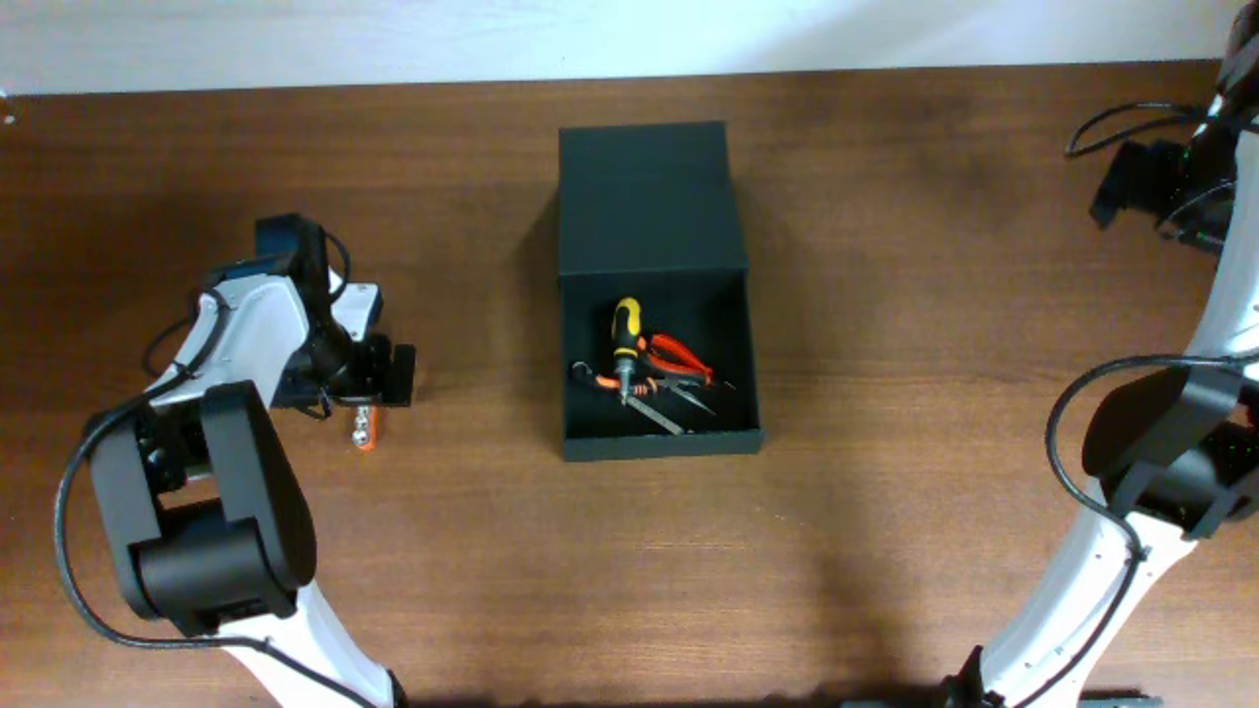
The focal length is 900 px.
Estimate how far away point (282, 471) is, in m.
0.520
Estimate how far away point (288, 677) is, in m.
0.579
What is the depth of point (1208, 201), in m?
0.674
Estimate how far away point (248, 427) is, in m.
0.492
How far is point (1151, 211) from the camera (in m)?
0.716
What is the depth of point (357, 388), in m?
0.843
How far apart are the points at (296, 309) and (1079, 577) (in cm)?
58.5
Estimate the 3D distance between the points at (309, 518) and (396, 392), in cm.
32.1
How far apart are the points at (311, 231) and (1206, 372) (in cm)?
68.4
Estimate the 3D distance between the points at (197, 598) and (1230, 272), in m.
0.635
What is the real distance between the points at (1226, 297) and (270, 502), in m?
0.569
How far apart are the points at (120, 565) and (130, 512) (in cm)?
3.0
